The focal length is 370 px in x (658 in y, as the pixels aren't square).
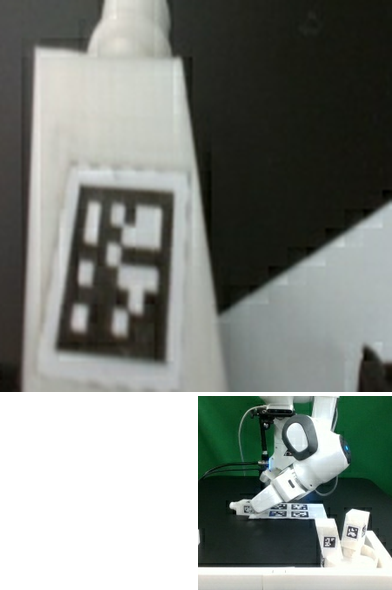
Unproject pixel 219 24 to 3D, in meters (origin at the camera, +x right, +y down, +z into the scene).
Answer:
(0.009, -0.036, 0.142)

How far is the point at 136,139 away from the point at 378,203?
3.22 inches

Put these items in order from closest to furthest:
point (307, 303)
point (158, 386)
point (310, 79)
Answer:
point (158, 386), point (307, 303), point (310, 79)

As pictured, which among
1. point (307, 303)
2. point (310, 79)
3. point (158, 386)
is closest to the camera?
point (158, 386)

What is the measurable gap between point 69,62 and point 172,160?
2.6 centimetres

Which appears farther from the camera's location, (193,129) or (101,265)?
(193,129)

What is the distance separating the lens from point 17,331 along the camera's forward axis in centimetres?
10.4

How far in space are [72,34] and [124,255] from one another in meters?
0.089

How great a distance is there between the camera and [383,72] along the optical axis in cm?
13.6

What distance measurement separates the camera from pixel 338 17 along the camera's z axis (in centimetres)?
14.4

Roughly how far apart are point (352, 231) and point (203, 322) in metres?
0.069

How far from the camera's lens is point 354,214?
0.386ft

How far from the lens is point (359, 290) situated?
11.0 cm

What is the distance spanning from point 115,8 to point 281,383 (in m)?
0.071

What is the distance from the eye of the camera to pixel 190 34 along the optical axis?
14.0cm

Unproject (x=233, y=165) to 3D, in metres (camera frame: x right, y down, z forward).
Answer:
(0.012, -0.006, 0.122)

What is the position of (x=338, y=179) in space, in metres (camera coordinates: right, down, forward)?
(0.045, -0.003, 0.121)

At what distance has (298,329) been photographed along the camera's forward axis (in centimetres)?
10.6

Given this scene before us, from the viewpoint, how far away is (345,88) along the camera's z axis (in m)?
0.133

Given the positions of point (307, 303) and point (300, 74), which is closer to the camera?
point (307, 303)

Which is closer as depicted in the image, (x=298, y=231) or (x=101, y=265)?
(x=101, y=265)

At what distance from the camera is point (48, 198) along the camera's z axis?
0.070m
